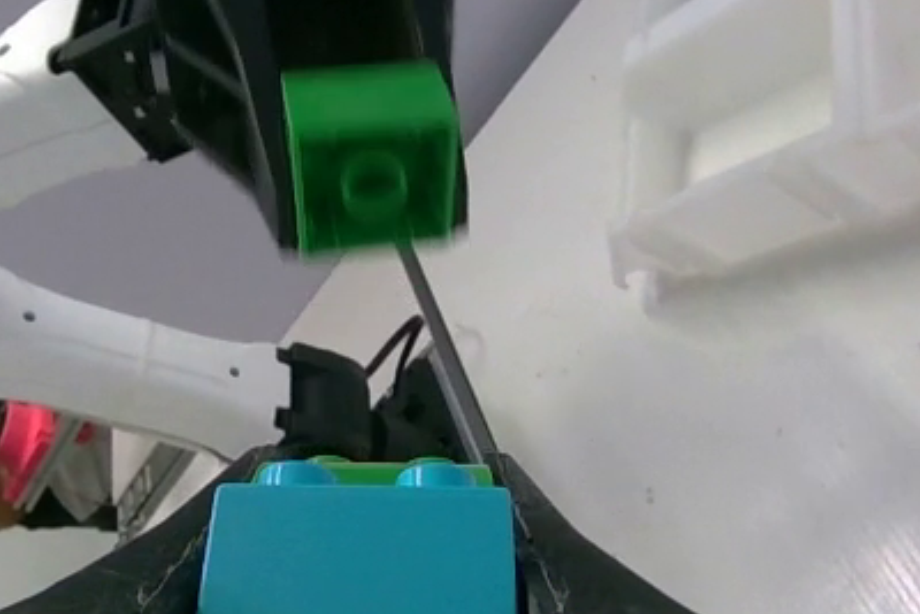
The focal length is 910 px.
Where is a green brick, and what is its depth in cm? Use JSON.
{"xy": [373, 129], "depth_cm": 17.3}
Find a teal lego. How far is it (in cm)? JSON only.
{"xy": [357, 610], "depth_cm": 8.8}
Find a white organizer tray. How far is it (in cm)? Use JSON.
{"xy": [879, 49], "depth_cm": 39.1}
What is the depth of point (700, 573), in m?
0.463
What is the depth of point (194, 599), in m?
0.092
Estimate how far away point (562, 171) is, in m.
0.668
